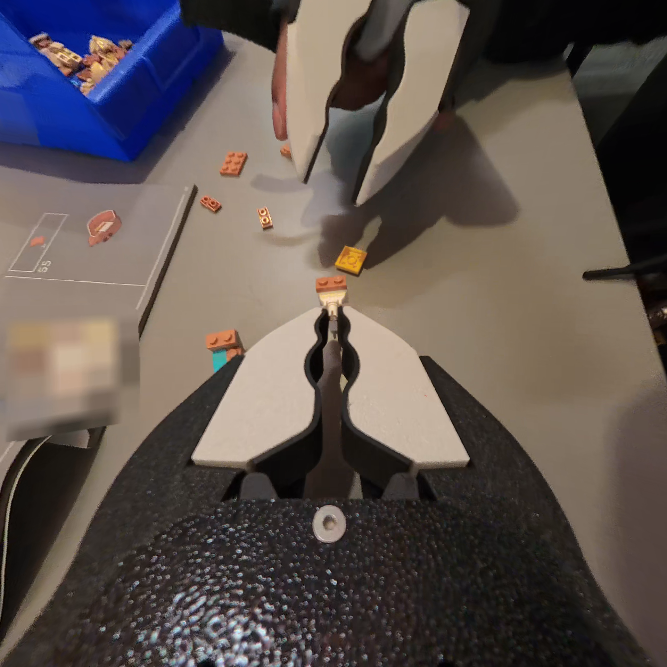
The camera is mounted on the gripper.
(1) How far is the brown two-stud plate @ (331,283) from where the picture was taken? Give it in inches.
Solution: 5.7 in
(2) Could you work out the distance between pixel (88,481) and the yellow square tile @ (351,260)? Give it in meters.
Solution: 0.194 m
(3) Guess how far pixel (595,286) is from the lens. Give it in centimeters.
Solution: 16.3 cm
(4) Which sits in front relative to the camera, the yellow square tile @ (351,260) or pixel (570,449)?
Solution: Pixel (570,449)
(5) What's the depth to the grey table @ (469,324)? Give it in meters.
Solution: 0.163 m
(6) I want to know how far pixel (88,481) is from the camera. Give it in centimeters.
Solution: 15.0 cm
